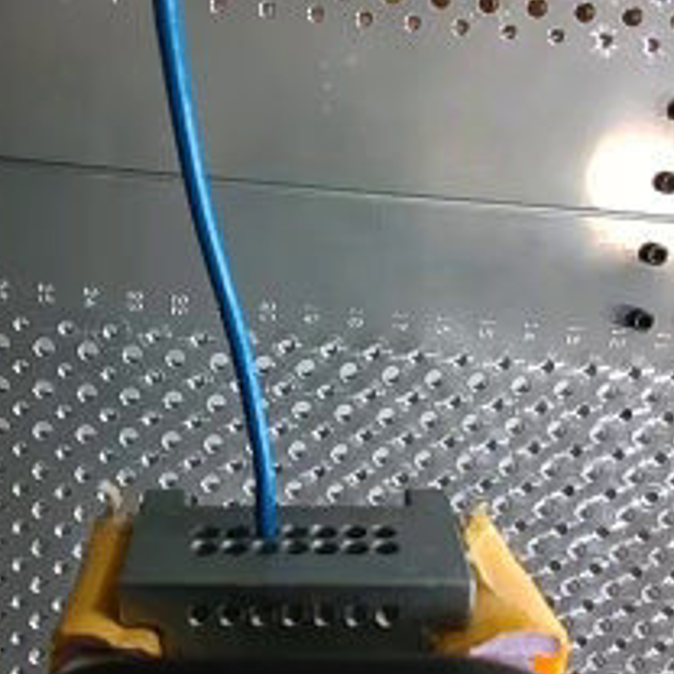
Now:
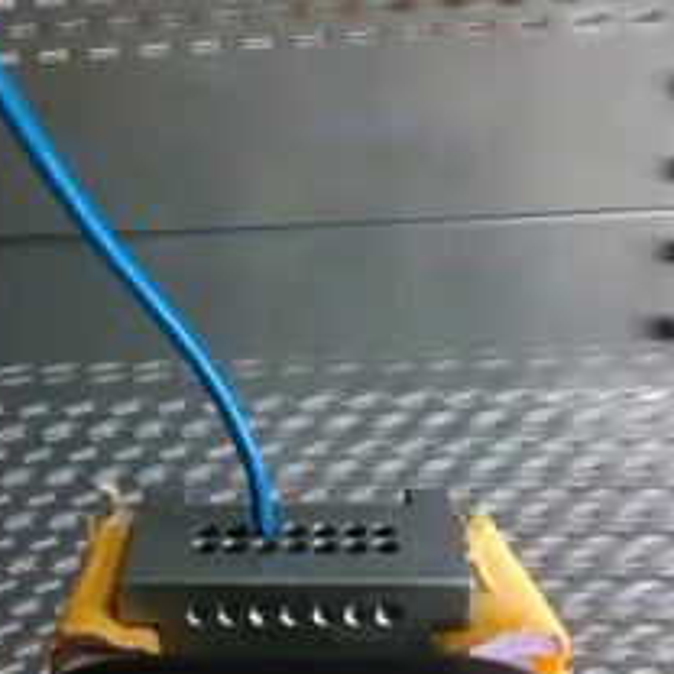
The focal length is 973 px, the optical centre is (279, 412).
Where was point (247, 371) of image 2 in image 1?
[262, 314]
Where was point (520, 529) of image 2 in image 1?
[488, 481]
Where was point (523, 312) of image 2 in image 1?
[513, 290]
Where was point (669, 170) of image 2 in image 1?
[652, 181]
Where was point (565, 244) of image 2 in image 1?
[558, 234]
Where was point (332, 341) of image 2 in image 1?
[341, 296]
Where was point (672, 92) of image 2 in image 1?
[664, 114]
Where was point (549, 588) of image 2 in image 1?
[501, 536]
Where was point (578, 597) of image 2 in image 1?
[524, 546]
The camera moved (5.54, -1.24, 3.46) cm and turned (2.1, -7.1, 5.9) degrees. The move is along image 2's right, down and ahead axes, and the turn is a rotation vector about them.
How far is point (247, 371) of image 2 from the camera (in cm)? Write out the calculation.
In image 1: (262, 314)
Lens distortion: small
With the camera's turn undone = (262, 314) rotated by (-2.1, 7.1, -5.9) degrees = (374, 346)
Disparity in x = 374 - 247 = 127 px
Pixels from centre = 374 - 279 = 95 px
Depth = (focal length · move right - pixels from centre · move ahead) / disparity = (973 · 5.54 - 95 · 3.46) / 127 = (5390.42 - 328.7) / 127 = 5061.72 / 127 = 39.9 cm
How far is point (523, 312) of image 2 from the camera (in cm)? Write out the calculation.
In image 1: (513, 290)
Lens distortion: small
With the camera's turn undone = (513, 290) rotated by (-2.1, 7.1, -5.9) degrees = (631, 292)
Disparity in x = 631 - 523 = 108 px
Pixels from centre = 631 - 279 = 352 px
Depth = (focal length · move right - pixels from centre · move ahead) / disparity = (973 · 5.54 - 352 · 3.46) / 108 = (5390.42 - 1217.92) / 108 = 4172.5 / 108 = 38.6 cm
